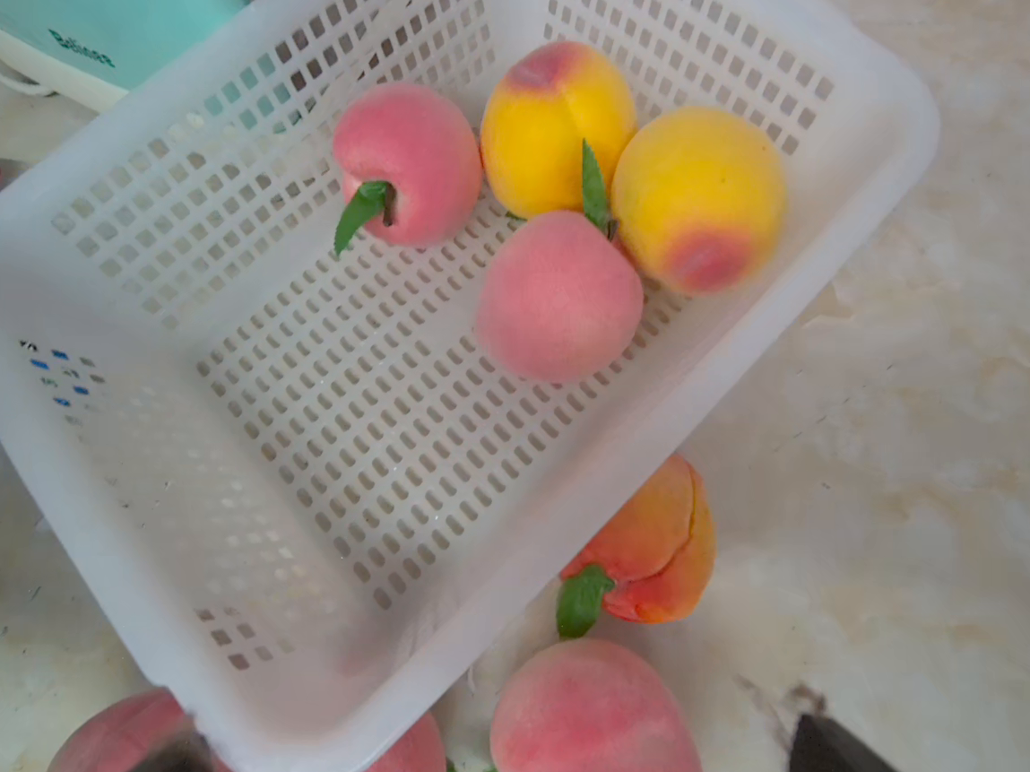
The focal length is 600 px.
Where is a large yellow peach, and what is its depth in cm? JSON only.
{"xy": [558, 105], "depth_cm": 28.9}
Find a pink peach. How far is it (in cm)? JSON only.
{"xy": [564, 295], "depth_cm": 26.4}
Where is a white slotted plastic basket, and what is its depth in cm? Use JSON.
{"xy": [314, 497], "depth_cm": 31.0}
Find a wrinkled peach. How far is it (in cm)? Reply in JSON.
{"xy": [594, 755], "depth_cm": 20.7}
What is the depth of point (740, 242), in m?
0.269
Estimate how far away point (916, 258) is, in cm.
33.8
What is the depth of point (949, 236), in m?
0.341
